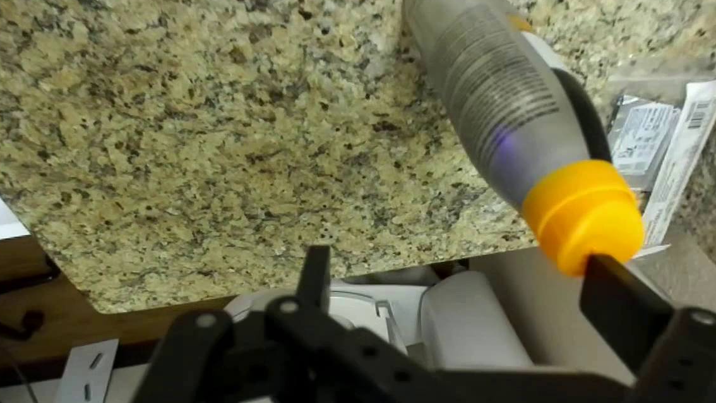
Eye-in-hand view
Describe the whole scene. The view looks down on a speckled tan granite countertop, with black gripper parts along the bottom edge. A grey bottle with a yellow-orange cap is at the upper right, and some clear packaging with white labels lies near the right edge. Below the counter's edge are white objects that look like part of a bathroom, and there is brown wood at the lower left.
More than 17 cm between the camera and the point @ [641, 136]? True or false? true
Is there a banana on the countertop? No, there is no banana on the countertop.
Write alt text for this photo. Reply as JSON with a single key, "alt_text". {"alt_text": "A black gripper near a grey bottle with a yellow-orange cap, over a speckled granite countertop"}
